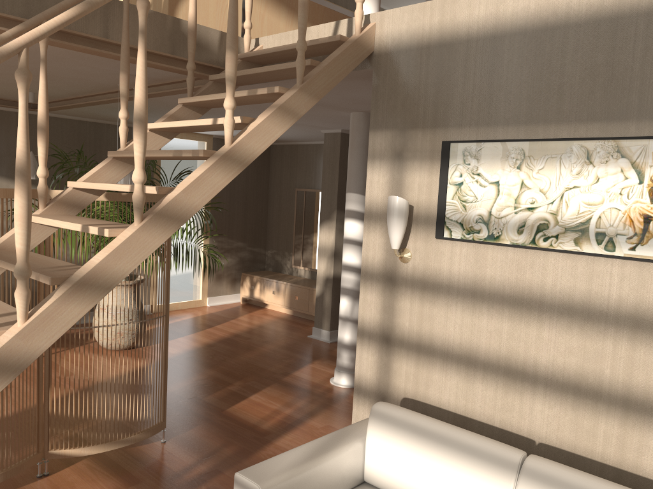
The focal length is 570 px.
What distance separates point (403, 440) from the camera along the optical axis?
2.49 m

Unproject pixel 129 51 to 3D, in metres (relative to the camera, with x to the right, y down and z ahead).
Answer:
(-1.13, -1.11, 3.24)

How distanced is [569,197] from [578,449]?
109cm

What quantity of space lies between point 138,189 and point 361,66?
5.13 ft

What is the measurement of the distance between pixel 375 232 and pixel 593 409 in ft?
4.50

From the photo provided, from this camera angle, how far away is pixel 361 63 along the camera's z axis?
316 centimetres

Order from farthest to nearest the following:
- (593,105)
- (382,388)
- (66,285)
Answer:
(382,388) → (593,105) → (66,285)

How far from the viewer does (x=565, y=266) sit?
2.45m

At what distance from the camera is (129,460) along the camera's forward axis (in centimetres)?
348

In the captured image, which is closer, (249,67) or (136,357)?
(249,67)

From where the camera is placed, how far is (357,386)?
3.26m

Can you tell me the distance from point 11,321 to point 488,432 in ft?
6.97

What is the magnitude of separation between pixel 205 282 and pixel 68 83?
387 centimetres

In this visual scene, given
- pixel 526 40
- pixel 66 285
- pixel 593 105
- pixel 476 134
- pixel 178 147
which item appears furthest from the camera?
pixel 178 147

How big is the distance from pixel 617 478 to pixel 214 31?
10.7 ft

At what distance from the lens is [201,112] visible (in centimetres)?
342

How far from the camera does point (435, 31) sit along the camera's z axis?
2839mm

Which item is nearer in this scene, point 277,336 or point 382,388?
point 382,388

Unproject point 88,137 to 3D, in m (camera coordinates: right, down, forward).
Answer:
(-2.75, -1.24, 6.55)

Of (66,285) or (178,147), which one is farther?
(178,147)

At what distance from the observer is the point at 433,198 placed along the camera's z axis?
2881mm

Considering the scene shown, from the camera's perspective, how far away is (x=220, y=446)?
12.2 feet

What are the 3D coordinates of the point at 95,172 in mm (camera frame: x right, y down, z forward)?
(-1215, -377, 2971)
